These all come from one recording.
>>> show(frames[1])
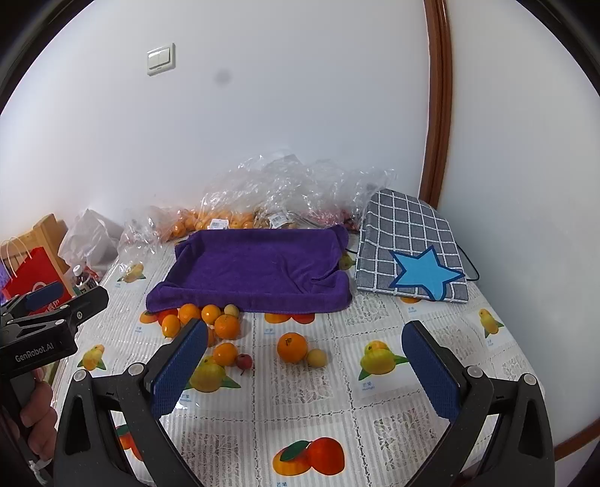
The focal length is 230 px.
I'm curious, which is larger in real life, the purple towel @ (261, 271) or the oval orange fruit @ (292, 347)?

The purple towel.

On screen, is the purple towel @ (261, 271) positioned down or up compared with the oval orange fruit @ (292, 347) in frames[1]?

Up.

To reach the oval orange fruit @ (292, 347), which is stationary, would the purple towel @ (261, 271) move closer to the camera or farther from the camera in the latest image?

Closer.

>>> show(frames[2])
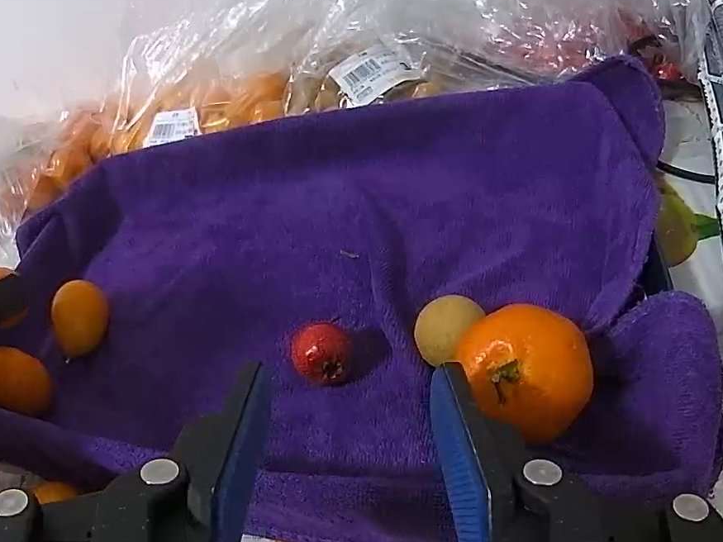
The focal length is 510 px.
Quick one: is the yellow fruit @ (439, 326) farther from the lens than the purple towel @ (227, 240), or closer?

Closer.

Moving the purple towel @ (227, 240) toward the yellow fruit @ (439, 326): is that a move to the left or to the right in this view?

Right.

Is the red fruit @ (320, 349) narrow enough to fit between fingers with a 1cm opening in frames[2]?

No.

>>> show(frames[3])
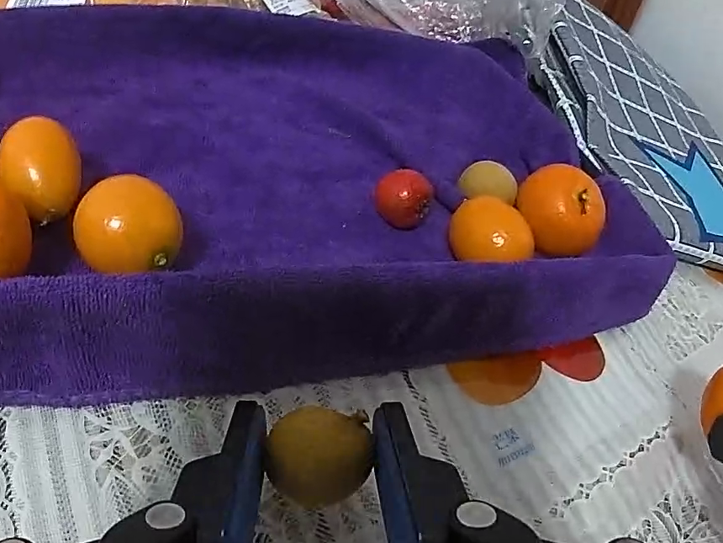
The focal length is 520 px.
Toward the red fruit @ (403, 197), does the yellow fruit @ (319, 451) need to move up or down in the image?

Up.

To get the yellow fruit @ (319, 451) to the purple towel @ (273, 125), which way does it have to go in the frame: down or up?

Up.

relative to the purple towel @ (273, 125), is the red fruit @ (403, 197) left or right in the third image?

Right.

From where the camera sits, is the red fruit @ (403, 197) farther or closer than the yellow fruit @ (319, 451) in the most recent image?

Farther.

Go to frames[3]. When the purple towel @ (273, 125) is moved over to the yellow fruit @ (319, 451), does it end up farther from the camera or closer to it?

Closer.

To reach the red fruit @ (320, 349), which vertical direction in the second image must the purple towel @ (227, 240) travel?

Down.

